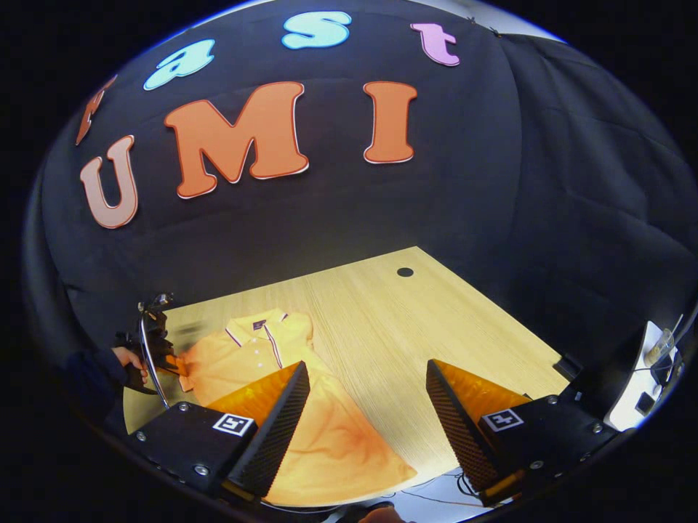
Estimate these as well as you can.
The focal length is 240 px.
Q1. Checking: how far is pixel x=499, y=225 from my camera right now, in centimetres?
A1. 77.7 centimetres

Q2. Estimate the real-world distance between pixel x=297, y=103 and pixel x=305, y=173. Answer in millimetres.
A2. 221 millimetres

